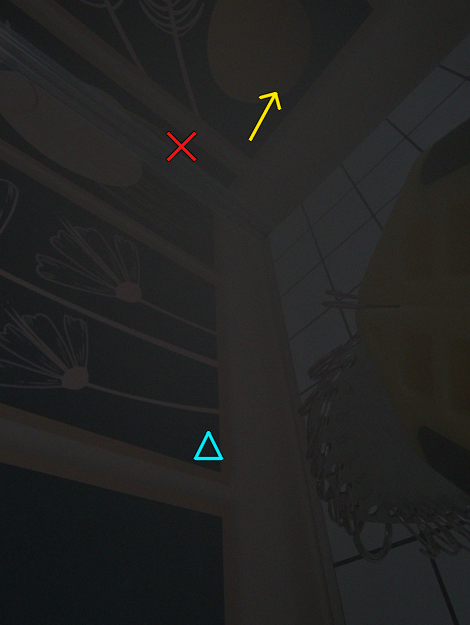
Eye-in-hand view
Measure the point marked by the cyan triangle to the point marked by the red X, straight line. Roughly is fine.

~59 cm

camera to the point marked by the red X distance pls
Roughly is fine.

Depth: 75 cm.

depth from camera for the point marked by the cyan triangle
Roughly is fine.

It's roughly 40 cm from the lens.

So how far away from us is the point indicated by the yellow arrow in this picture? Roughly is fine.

I'd say 70 cm.

